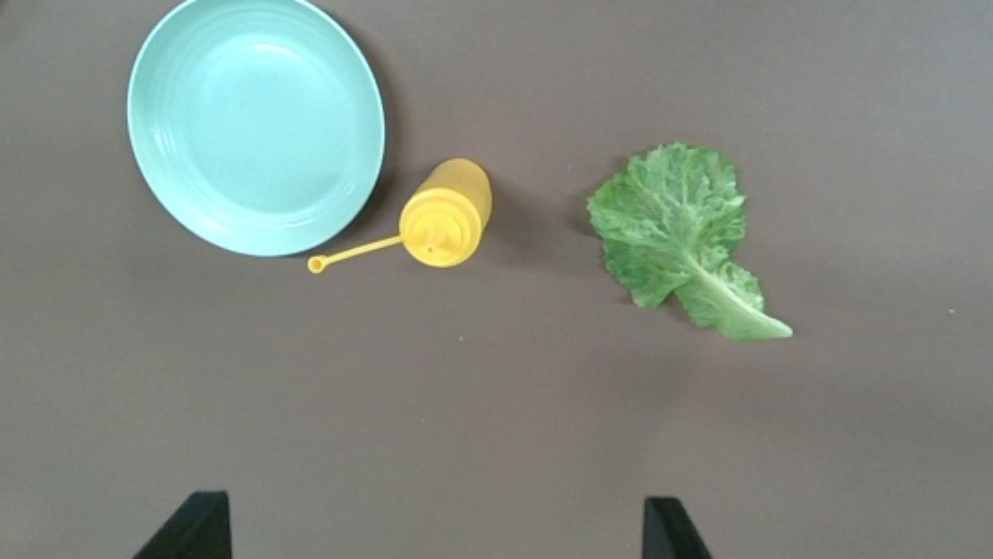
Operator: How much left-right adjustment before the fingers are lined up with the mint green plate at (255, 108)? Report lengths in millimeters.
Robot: left by 164 mm
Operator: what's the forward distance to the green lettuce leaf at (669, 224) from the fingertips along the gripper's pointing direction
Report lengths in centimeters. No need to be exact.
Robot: 36 cm
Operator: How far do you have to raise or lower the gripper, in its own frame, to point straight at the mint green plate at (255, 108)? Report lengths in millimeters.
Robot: up by 129 mm
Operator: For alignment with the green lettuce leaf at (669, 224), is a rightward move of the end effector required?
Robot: yes
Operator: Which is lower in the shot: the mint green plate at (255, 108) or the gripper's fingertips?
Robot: the gripper's fingertips
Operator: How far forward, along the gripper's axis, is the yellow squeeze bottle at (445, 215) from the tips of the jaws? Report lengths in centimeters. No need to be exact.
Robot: 25 cm
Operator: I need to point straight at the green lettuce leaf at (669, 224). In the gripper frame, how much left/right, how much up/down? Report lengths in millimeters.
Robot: right by 147 mm and up by 41 mm
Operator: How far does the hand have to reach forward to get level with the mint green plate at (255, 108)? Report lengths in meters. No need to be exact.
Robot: 0.39 m
